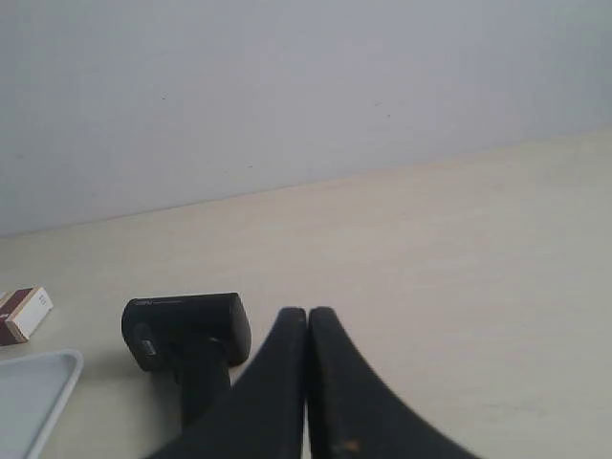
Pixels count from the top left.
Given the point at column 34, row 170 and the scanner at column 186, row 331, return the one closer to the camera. The scanner at column 186, row 331
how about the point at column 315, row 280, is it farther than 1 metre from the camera No
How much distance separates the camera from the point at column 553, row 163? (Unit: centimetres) About 61.5 centimetres
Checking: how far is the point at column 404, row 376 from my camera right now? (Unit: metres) About 0.360 metres
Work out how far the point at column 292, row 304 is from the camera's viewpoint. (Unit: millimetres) About 463 millimetres
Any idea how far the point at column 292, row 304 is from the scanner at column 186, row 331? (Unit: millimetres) About 125 millimetres
